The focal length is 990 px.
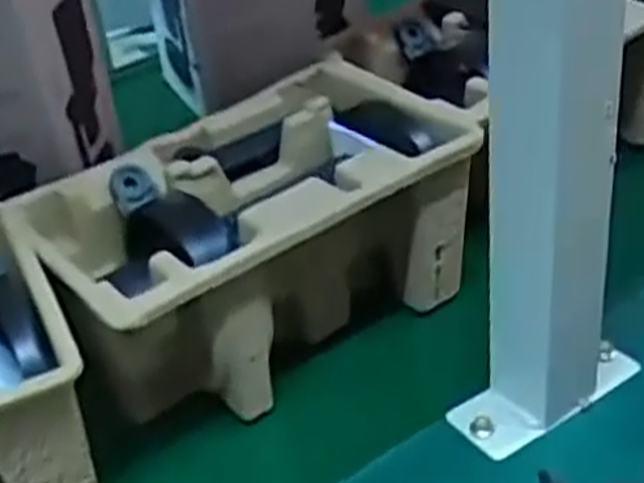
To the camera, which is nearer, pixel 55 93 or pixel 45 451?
pixel 45 451

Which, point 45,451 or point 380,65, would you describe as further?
point 380,65

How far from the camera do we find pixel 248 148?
57.6 centimetres

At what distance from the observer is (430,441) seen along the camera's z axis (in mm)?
489

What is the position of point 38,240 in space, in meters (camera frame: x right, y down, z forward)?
(-0.139, 0.000, 0.484)

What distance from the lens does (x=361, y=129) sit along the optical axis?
0.554 metres

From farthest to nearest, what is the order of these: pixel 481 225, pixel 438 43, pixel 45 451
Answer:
pixel 438 43
pixel 481 225
pixel 45 451

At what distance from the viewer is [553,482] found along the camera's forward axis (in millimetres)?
435

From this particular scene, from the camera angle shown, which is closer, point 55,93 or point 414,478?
point 414,478

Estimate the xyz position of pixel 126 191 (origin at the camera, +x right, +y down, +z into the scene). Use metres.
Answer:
(-0.105, -0.027, 0.532)

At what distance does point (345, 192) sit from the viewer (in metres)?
0.490

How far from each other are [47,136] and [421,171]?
0.771 feet

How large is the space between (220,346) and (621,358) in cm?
20.7

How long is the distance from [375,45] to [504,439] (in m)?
0.277

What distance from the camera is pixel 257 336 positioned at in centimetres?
48.9

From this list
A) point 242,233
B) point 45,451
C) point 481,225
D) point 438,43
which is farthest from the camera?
point 438,43

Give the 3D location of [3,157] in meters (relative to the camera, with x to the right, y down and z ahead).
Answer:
(-0.190, -0.050, 0.590)

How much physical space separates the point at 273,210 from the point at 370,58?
0.574ft

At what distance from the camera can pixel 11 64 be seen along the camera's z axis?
56.2cm

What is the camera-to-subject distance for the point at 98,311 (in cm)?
43.8

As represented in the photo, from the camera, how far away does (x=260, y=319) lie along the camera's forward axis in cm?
48.7

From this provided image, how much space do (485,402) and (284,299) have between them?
0.115 m

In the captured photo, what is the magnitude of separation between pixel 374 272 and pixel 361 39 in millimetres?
148
